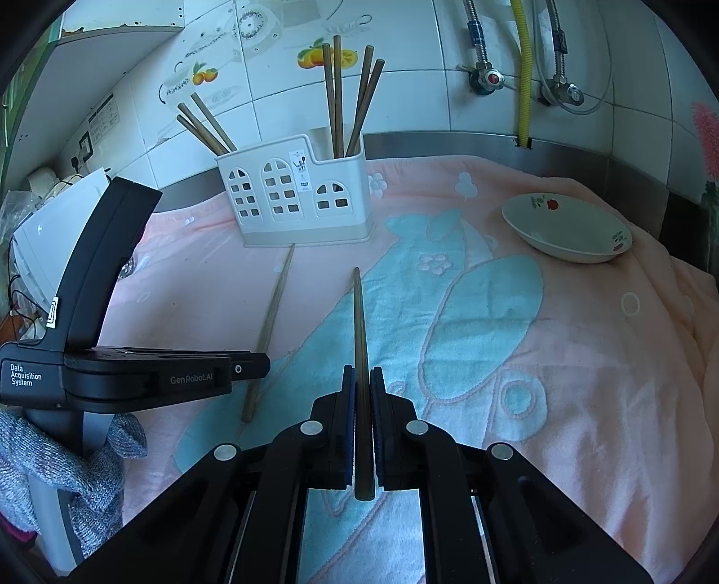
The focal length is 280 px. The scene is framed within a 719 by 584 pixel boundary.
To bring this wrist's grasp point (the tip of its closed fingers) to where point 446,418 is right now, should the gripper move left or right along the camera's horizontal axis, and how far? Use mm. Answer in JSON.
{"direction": "right", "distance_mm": 51}

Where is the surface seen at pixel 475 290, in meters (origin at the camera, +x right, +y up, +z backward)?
(0.106, 0.014, -0.235)

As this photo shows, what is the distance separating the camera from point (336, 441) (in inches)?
2.96

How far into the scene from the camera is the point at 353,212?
313mm

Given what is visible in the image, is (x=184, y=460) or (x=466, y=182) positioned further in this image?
(x=466, y=182)

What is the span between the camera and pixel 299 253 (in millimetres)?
334

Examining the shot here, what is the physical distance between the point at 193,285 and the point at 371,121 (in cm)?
36.5

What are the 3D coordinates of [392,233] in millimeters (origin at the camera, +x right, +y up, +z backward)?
(43, 91, -340)

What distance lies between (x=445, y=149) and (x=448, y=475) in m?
0.429

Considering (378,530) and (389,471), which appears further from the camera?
(378,530)

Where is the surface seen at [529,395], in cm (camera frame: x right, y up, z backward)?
(11.1, -5.8, -14.8)

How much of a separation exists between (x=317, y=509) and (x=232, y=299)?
0.230 meters

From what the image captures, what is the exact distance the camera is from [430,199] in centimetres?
40.0

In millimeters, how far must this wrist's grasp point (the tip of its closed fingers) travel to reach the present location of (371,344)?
77

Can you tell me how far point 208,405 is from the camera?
0.586ft

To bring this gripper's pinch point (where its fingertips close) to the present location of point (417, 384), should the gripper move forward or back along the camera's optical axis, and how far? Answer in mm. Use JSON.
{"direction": "forward", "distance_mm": 45}

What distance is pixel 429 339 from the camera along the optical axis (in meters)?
0.200

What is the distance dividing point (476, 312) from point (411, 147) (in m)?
0.298

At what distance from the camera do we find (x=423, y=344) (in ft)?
0.649

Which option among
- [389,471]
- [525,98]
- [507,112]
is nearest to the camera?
[389,471]

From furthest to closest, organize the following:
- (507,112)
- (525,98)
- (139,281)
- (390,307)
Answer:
1. (139,281)
2. (507,112)
3. (525,98)
4. (390,307)

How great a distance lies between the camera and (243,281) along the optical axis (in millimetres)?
306

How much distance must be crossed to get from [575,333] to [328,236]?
0.290 metres

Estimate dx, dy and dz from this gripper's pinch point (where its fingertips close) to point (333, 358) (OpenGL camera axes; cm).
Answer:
(-2.0, -0.3, -7.2)

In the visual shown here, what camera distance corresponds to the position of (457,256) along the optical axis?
28.4 cm

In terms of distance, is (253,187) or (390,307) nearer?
(390,307)

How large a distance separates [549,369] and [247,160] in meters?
0.371
